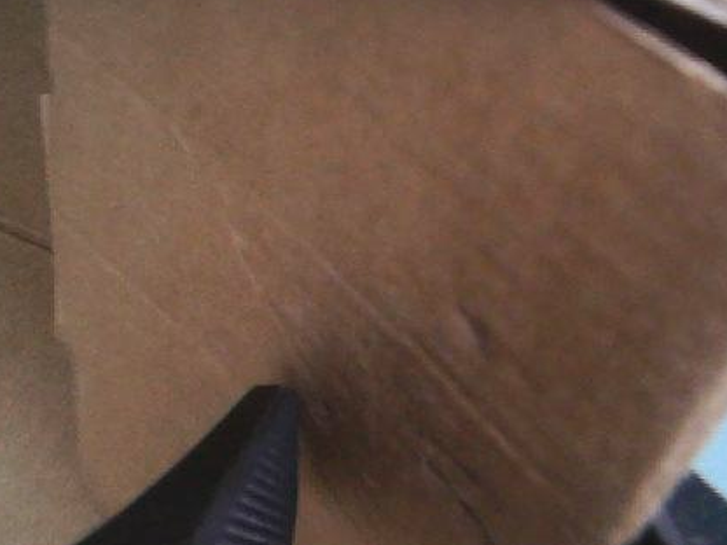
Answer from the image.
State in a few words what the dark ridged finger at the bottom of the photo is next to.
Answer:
A creased brown cardboard surface
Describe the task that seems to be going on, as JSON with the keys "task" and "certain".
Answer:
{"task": "handling or folding a piece of cardboard", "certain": false}
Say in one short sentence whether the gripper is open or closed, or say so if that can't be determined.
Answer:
It can't be determined, because only one dark ridged finger is clearly visible.
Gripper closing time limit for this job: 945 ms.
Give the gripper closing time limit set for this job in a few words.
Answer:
945 ms
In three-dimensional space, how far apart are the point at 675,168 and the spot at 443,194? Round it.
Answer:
0.03 metres
